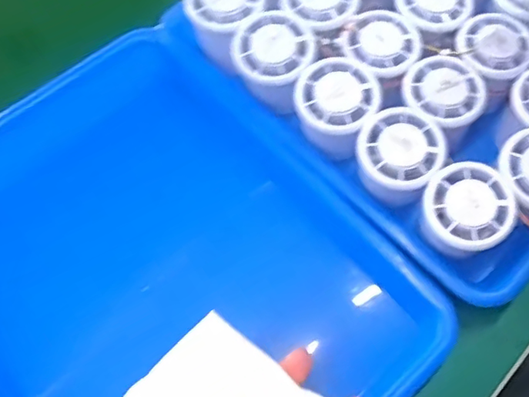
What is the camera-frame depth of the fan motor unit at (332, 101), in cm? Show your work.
Opposite edges: (337, 56), (337, 159)
Actual span parallel to the image plane ≈ 7.2 cm
Span in the image = 159 - 56 = 103 px
Focal length ≈ 530 px
Depth = focal length · actual span / span in the image = 530 · 7.2 / 103 = 37.0 cm
